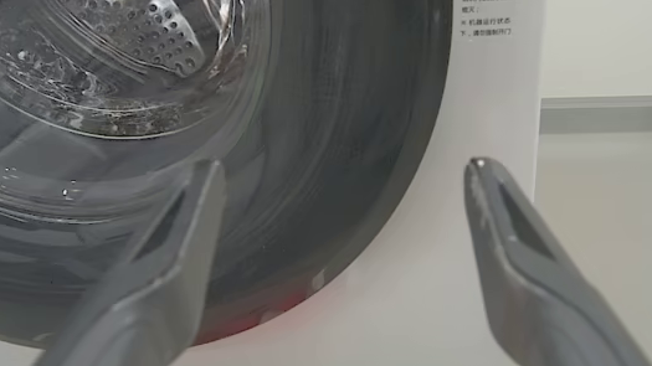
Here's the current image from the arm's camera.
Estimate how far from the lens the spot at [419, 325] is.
47.7cm
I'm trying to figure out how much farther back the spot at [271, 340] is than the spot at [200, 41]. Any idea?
9.0cm
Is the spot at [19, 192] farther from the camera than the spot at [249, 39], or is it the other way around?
the spot at [19, 192]
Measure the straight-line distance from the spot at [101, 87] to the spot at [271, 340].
22.8cm
